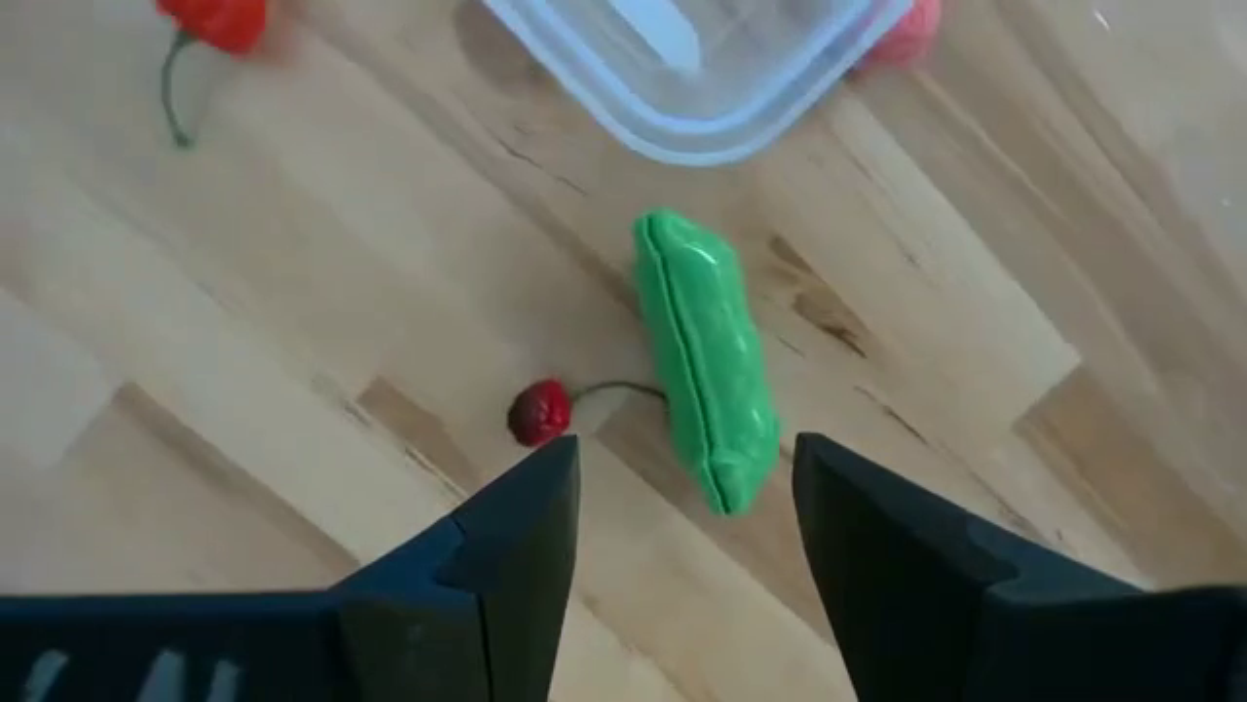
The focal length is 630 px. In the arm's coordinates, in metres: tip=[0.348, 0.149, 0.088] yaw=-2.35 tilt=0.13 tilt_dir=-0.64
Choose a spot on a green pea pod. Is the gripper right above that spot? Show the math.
Green pea pod: pixel (706, 365)
Where the gripper would land: (676, 360)
Gap right in the image ≈ 0.008 m
Gap up in the image ≈ -0.001 m
Image right, in the arm's axes = (cos(yaw), sin(yaw)) = (cos(-2.35), sin(-2.35)) = (-0.703, -0.711)
Image up, in the arm's axes = (-sin(yaw), cos(yaw)) = (0.711, -0.703)
Move = gap right * image right + gap up * image up = 0.008 * (-0.703, -0.711) + (-0.001) * (0.711, -0.703) = (-0.006, -0.005) m
New position = tip + move = (0.348, 0.149) + (-0.006, -0.005) = (0.342, 0.144) m
Distance to move = sqrt((-0.006)^2 + (-0.005)^2) = 0.008 m
Lined up (within 0.02 m)? 0.008 < 0.02, so yes
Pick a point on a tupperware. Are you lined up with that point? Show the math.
Tupperware: pixel (721, 80)
Where the gripper would land: (676, 360)
Gap right in the image ≈ 0.013 m
Gap up in the image ≈ 0.078 m
Image right, in the arm's axes = (cos(yaw), sin(yaw)) = (cos(-2.35), sin(-2.35)) = (-0.703, -0.711)
Image up, in the arm's axes = (-sin(yaw), cos(yaw)) = (0.711, -0.703)
Move = gap right * image right + gap up * image up = 0.013 * (-0.703, -0.711) + 0.078 * (0.711, -0.703) = (0.046, -0.064) m
New position = tip + move = (0.348, 0.149) + (0.046, -0.064) = (0.394, 0.085) m
Distance to move = sqrt(0.046^2 + (-0.064)^2) = 0.079 m
Lined up (within 0.02 m)? 0.079 >= 0.02, so no
